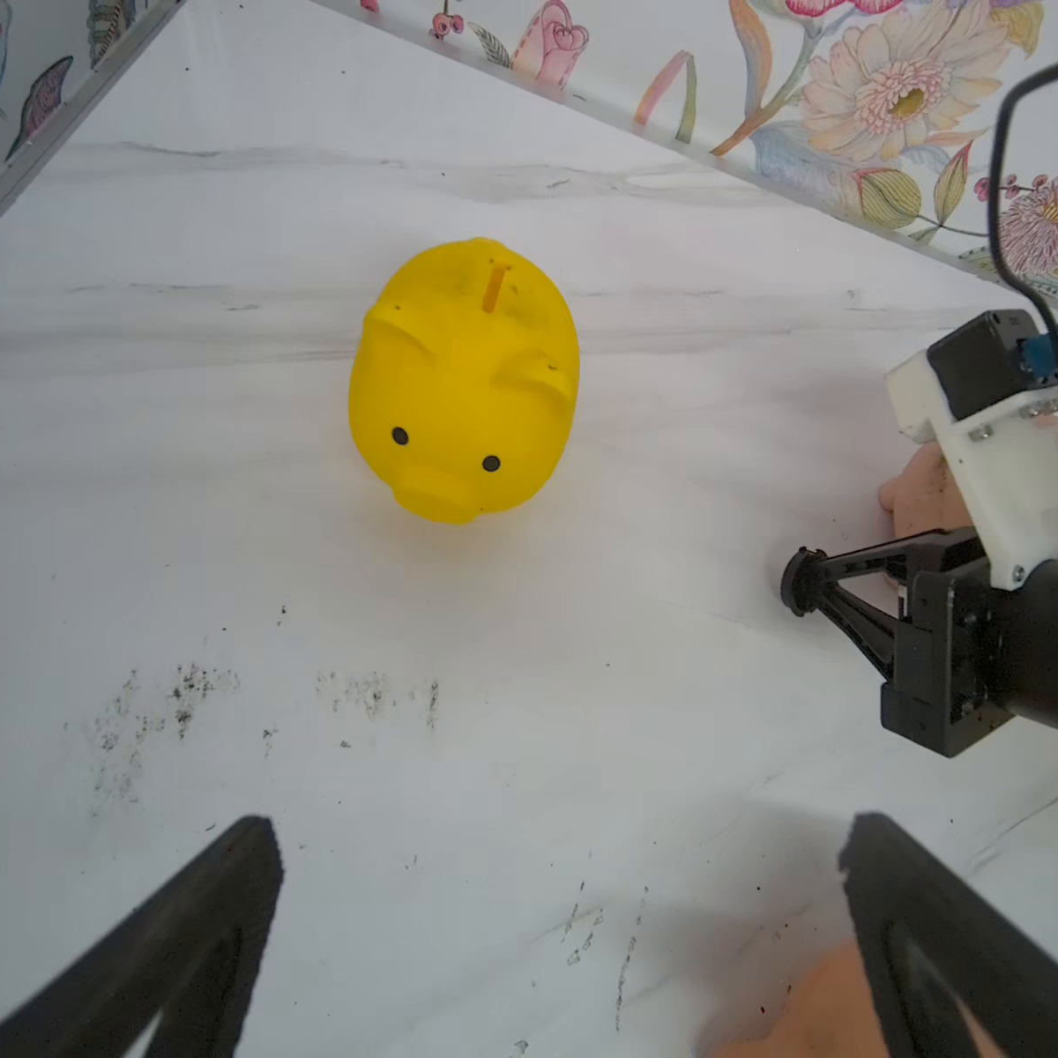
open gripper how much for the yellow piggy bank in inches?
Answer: 3.4 inches
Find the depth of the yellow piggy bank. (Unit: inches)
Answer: 8.6 inches
